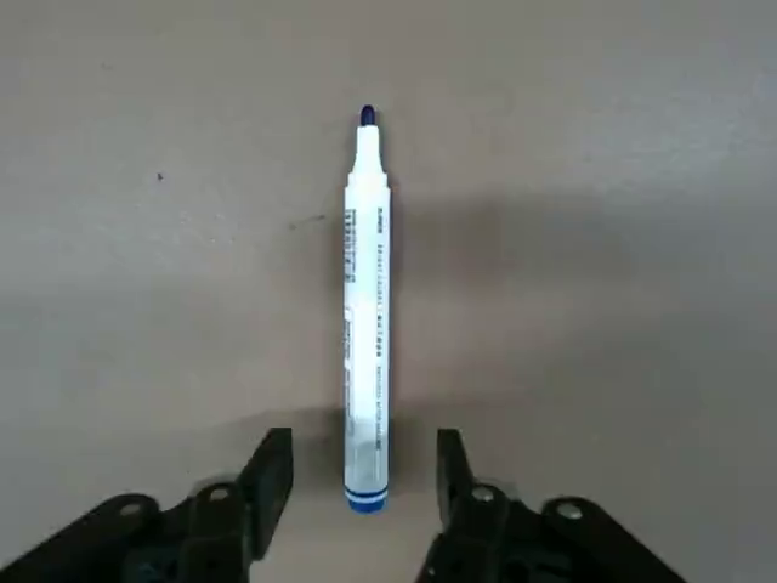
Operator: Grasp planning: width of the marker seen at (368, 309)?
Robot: For the marker seen at (368, 309), the width is 15 mm.
